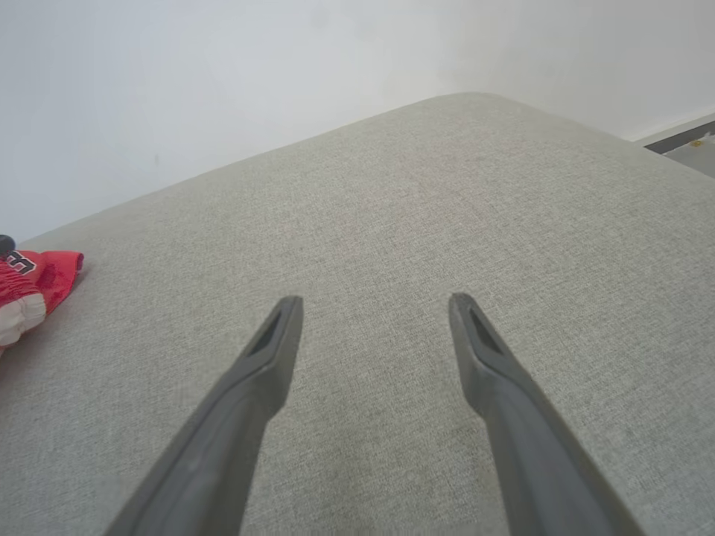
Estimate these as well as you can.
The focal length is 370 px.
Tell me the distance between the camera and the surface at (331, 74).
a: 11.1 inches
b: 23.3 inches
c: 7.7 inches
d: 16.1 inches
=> b
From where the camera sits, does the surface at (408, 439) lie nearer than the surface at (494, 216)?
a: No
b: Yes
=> b
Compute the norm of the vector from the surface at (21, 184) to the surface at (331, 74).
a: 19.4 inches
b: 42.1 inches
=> a
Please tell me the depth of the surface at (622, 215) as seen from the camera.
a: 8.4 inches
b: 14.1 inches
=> a
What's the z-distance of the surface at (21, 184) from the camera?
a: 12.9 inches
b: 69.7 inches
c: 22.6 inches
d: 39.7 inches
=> c
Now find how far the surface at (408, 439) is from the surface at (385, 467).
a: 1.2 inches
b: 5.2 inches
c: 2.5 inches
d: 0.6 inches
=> d
